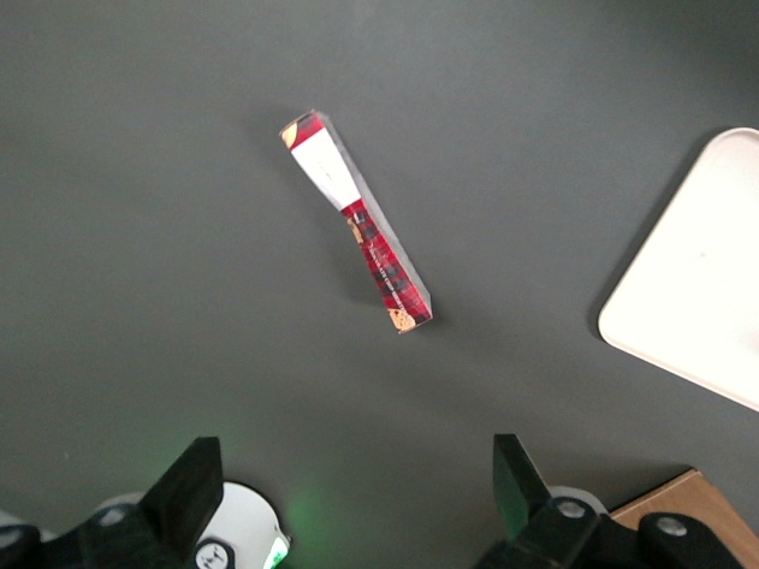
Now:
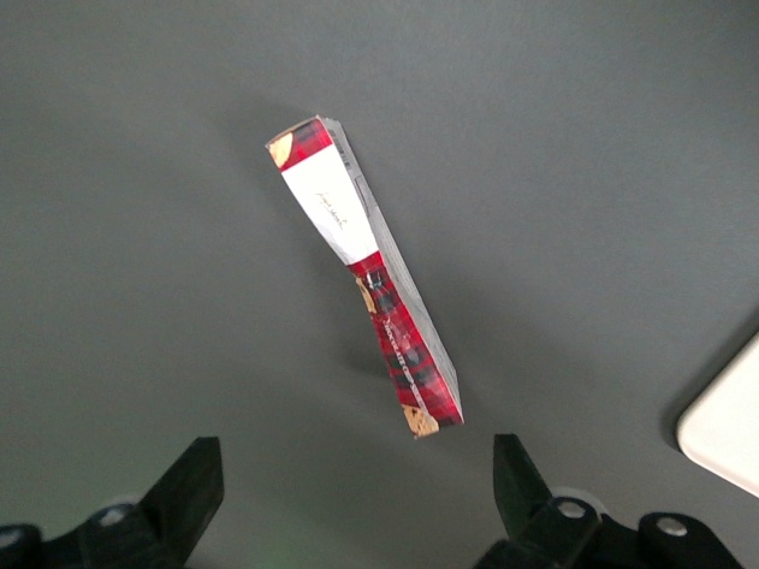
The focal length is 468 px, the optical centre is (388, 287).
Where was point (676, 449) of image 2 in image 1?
[599, 338]
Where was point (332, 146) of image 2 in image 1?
[324, 129]
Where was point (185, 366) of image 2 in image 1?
[227, 311]
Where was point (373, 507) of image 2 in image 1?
[378, 411]
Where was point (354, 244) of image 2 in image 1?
[343, 195]
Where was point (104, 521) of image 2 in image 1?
on the gripper
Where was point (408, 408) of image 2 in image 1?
[392, 310]
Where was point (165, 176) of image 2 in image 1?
[204, 166]
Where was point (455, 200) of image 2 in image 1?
[415, 164]
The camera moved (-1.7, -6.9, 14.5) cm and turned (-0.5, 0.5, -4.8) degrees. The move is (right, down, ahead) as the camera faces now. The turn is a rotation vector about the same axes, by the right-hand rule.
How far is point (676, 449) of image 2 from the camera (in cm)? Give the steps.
Same point in image 1: (599, 338)
Lens distortion: small
With the camera's turn undone = (599, 338) rotated by (0.5, -0.5, 4.8) degrees = (589, 351)
Shift in y = 351 - 449 = -98 px
Pixels from centre = 351 - 287 = 64 px
Depth = (focal length * move down - pixels from centre * move ahead) / shift = (468 * (-6.9) - 64 * 14.5) / (-98) = (-3229.2 - 928) / (-98) = -4157.2 / (-98) = 42.4 cm
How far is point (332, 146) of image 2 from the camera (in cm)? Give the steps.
Same point in image 1: (324, 129)
Lens distortion: small
With the camera's turn undone = (324, 129) rotated by (0.5, -0.5, 4.8) degrees = (333, 119)
Shift in y = 119 - 146 = -27 px
Pixels from centre = 119 - 287 = -168 px
Depth = (focal length * move down - pixels from centre * move ahead) / shift = (468 * (-6.9) - (-168) * 14.5) / (-27) = (-3229.2 - (-2436)) / (-27) = -793.2 / (-27) = 29.4 cm
